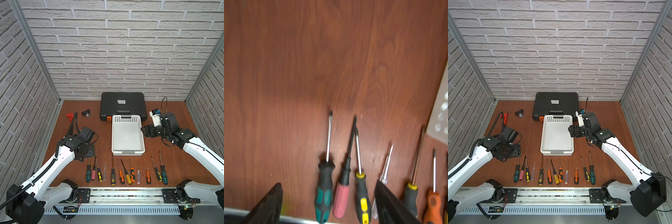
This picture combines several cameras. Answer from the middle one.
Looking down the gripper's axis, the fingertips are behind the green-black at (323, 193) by 2.6 inches.
